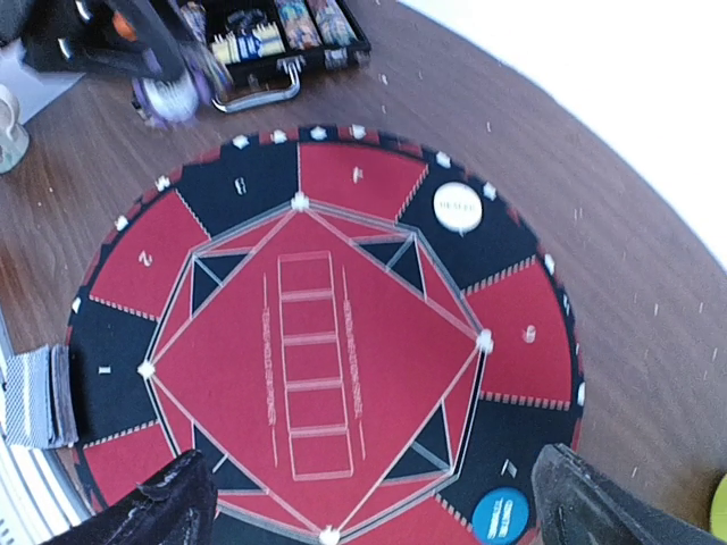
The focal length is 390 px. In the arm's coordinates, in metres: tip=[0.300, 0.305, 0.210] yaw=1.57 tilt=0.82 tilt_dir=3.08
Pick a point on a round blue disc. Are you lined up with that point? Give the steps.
Round blue disc: pixel (501, 516)
Spot straight below the gripper: (357, 445)
Gap right in the image ≈ 0.113 m
Gap up in the image ≈ -0.068 m
Image right, in the arm's axes = (cos(yaw), sin(yaw)) = (cos(1.57), sin(1.57)) = (0.001, 1.000)
Image up, in the arm's axes = (-sin(yaw), cos(yaw)) = (-1.000, 0.001)
Move = gap right × image right + gap up × image up = 0.113 × (0.001, 1.000) + (-0.068) × (-1.000, 0.001) = (0.068, 0.113) m
Goal = tip + move = (0.300, 0.305) + (0.068, 0.113) = (0.368, 0.418) m
Distance to move = √(0.068² + 0.113²) = 0.132 m
Lined up (within 0.02 m)? 0.132 ≥ 0.02, so no
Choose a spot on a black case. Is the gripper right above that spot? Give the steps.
Black case: pixel (256, 76)
Spot straight below the gripper: (357, 445)
Gap right in the image ≈ -0.119 m
Gap up in the image ≈ 0.385 m
Image right, in the arm's axes = (cos(yaw), sin(yaw)) = (cos(1.57), sin(1.57)) = (0.001, 1.000)
Image up, in the arm's axes = (-sin(yaw), cos(yaw)) = (-1.000, 0.001)
Move = gap right × image right + gap up × image up = -0.119 × (0.001, 1.000) + 0.385 × (-1.000, 0.001) = (-0.385, -0.119) m
Goal = tip + move = (0.300, 0.305) + (-0.385, -0.119) = (-0.085, 0.186) m
Distance to move = √((-0.385)² + (-0.119)²) = 0.403 m
Lined up (within 0.02 m)? 0.403 ≥ 0.02, so no
